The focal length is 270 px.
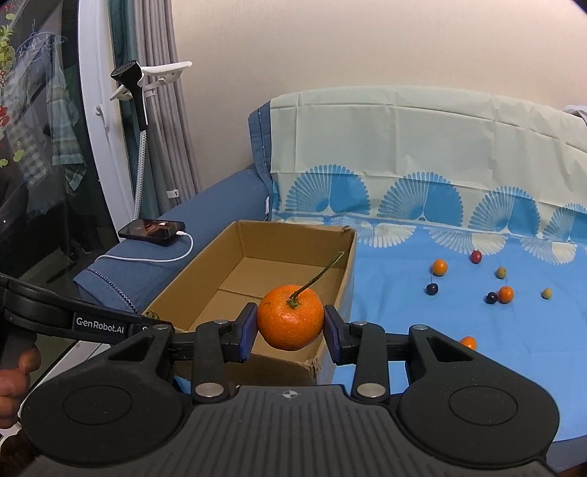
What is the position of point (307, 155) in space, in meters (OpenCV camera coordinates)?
(0.052, -0.278, 0.817)

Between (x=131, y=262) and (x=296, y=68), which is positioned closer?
(x=131, y=262)

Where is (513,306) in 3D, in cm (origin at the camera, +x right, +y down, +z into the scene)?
(47.8, 13.0, 43.5)

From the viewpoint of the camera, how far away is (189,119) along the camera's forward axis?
1.104 m

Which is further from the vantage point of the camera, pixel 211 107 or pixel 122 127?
pixel 211 107

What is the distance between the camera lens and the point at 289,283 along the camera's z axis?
57.5 cm

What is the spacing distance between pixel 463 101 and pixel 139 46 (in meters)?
1.168

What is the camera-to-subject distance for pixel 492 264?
56.5 centimetres

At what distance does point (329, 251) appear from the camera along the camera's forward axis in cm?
58.7

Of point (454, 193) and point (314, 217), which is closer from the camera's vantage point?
point (454, 193)

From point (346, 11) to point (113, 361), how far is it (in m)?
1.075

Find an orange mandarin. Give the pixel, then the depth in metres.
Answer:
[289, 317], 0.125 metres

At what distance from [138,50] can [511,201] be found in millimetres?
1418

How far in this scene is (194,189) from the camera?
1.205 m

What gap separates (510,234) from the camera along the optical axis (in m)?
0.649

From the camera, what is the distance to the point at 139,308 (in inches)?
16.13

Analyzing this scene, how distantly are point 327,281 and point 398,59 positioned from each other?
764 millimetres

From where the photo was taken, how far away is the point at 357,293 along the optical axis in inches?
22.47
